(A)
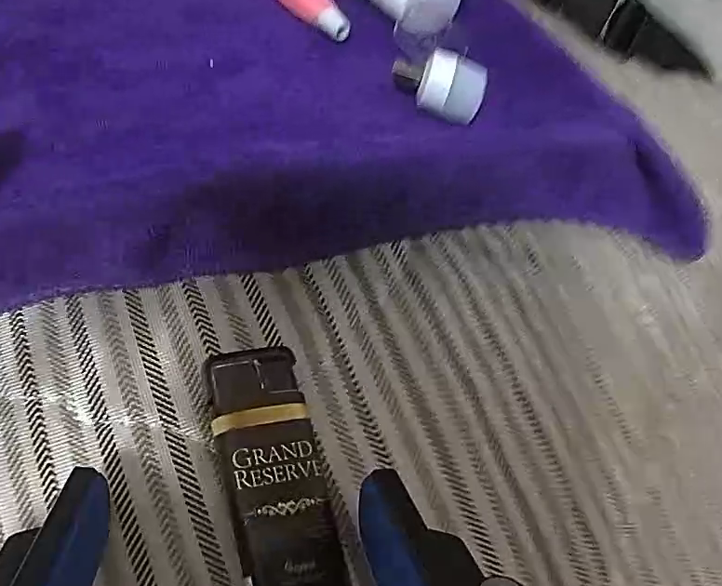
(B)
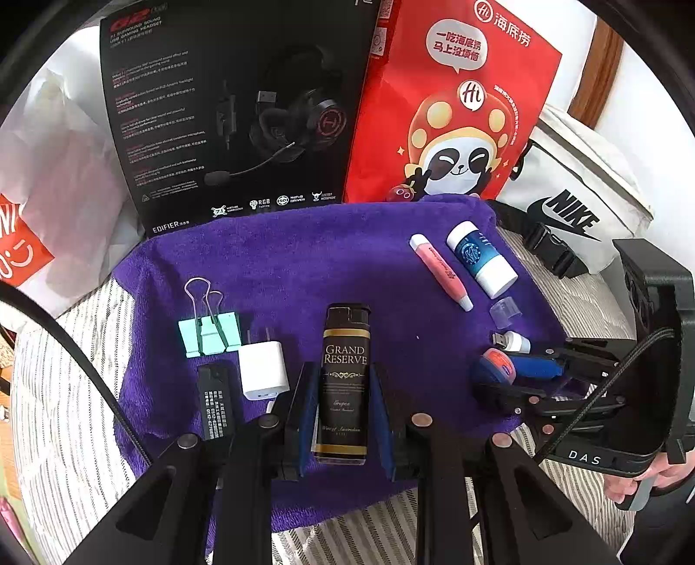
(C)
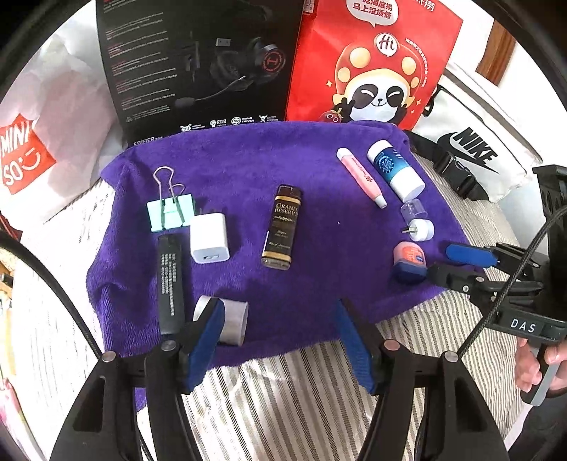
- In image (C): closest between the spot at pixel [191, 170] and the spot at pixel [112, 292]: The spot at pixel [112, 292].
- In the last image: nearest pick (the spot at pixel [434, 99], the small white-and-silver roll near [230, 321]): The small white-and-silver roll near [230, 321].
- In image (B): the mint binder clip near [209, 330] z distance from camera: 0.160 metres.
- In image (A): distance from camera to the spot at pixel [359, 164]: 0.142 metres.
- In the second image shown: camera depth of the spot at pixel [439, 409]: 0.168 metres.
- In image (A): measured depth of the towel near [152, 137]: 0.171 metres.
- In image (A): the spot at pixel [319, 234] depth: 0.155 metres.
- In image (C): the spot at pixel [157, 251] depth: 0.164 metres.
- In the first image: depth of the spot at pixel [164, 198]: 0.120 metres.
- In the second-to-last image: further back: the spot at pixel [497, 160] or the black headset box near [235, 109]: The spot at pixel [497, 160].
